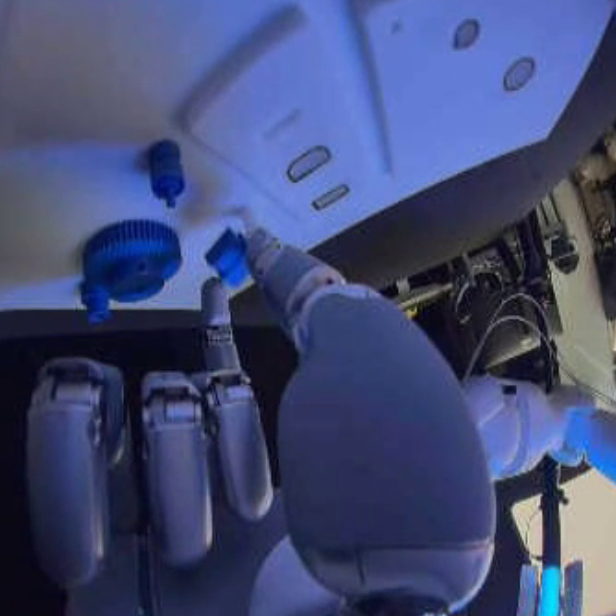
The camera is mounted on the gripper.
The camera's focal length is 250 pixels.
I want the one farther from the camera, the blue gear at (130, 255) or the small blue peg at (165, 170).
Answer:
the blue gear
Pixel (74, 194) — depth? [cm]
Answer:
about 7.4cm
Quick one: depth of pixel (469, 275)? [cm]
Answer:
about 114.2cm
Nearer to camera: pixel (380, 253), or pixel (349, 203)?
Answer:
pixel (349, 203)
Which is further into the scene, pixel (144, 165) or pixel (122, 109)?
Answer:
pixel (144, 165)
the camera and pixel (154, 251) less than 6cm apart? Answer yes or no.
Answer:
no
